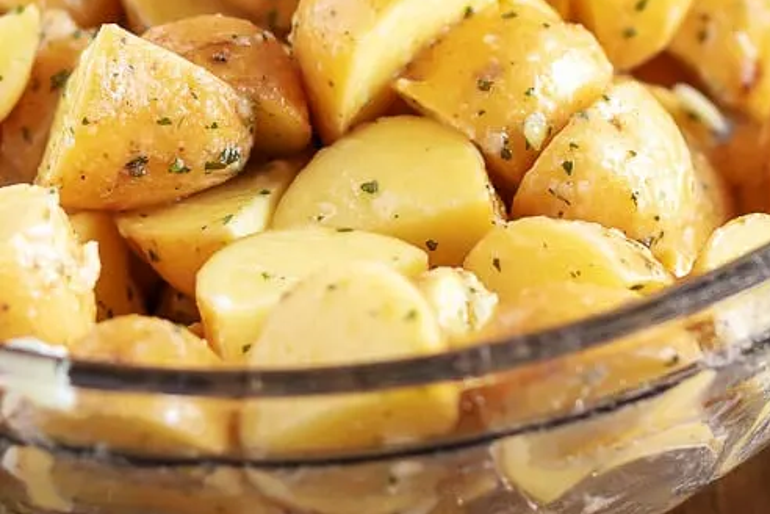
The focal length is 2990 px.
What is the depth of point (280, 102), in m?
0.567
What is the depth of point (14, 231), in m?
0.519
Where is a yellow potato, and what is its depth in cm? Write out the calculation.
Position in the image: (279, 273)
Edges: (197, 306), (406, 240)
Apparent size = √((406 − 197)² + (306 − 240)²) = 219 px
Physical size ≈ 3.8 cm
Distance = focal length × physical size ÷ apparent size = 2990 × 3.8 ÷ 219 = 51.9 cm
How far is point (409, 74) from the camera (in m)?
0.574
